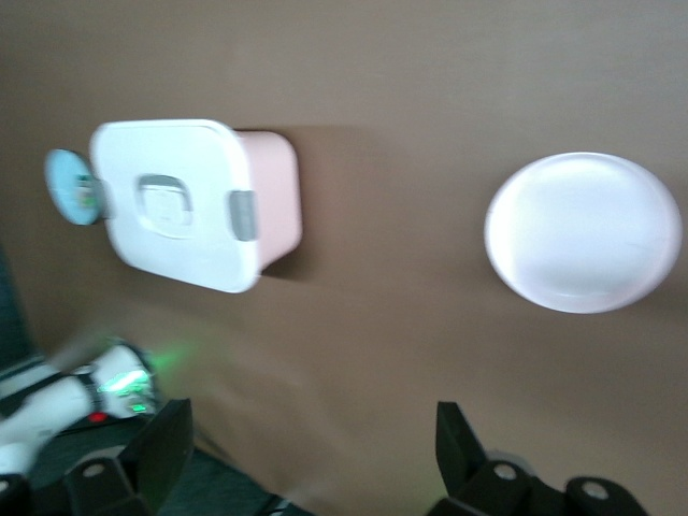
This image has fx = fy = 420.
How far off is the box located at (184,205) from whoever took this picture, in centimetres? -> About 59.2cm
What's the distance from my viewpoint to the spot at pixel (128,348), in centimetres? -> About 114.4cm
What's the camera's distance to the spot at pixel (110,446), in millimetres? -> About 1159mm
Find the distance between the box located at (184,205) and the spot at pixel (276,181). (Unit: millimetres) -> About 136mm
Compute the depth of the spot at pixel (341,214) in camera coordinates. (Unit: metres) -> About 0.638m
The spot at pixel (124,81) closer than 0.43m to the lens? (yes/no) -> No
